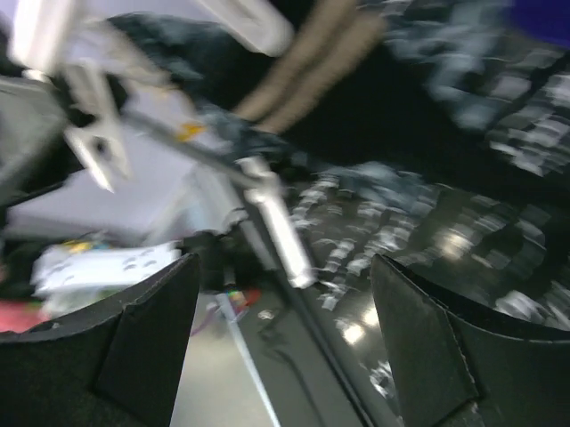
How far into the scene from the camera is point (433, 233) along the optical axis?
431 millimetres

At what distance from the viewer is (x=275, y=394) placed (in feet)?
1.708

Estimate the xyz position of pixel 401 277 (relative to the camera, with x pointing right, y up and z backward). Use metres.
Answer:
(0.036, -0.019, -0.112)

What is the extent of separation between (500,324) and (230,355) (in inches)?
22.95

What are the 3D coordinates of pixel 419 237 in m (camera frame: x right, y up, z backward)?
(0.165, -0.026, -0.441)

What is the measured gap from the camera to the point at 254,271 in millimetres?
589

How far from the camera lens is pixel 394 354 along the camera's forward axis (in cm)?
11.8

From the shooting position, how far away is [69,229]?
0.751 metres

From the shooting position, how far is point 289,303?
0.540m

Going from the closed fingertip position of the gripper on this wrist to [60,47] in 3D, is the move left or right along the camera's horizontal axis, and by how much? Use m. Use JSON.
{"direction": "left", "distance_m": 0.074}

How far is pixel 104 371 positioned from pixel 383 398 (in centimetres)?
43.0

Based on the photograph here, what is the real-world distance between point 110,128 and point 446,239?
0.385 meters

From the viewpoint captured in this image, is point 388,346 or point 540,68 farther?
point 540,68

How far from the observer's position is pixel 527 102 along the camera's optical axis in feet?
1.301

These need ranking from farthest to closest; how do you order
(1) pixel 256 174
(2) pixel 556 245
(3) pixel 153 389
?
(1) pixel 256 174 → (2) pixel 556 245 → (3) pixel 153 389

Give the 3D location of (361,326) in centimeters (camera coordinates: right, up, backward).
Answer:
(9.7, -14.5, -46.3)

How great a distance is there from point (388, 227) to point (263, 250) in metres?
0.224

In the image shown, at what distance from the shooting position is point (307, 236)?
54.7 cm

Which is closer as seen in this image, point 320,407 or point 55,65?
point 55,65

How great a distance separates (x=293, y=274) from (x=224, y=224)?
0.208 meters

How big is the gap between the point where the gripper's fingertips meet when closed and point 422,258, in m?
0.331

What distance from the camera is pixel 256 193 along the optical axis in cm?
58.9

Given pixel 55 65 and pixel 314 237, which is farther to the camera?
pixel 314 237

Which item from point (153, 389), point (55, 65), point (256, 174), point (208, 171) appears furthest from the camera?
point (208, 171)

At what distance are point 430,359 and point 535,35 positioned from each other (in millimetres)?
479

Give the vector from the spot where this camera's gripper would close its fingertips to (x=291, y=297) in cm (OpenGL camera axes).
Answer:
(0.7, -10.5, -39.1)

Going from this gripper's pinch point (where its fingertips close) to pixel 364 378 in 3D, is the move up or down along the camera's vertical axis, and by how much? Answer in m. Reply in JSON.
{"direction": "down", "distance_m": 0.188}
